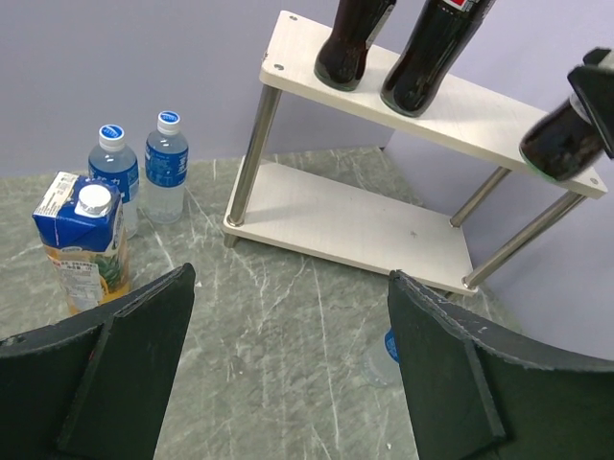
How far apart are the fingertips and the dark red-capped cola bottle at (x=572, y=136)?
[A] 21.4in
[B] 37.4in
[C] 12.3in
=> C
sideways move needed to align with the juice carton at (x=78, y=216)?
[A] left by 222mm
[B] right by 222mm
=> A
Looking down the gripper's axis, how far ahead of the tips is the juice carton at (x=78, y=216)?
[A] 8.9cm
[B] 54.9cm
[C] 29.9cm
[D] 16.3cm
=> D
